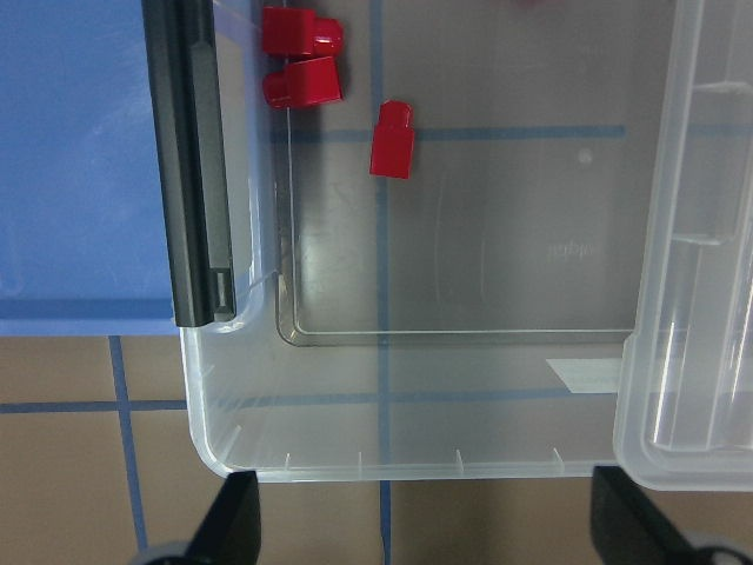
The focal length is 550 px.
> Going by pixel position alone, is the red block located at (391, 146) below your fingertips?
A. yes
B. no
B. no
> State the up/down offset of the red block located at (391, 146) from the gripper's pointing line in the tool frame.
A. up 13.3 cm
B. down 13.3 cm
A. up 13.3 cm
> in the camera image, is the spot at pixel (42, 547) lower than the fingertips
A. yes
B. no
A. yes
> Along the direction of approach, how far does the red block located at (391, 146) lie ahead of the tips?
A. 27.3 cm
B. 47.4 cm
A. 27.3 cm
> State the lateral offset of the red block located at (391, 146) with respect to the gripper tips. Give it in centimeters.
left 0.6 cm
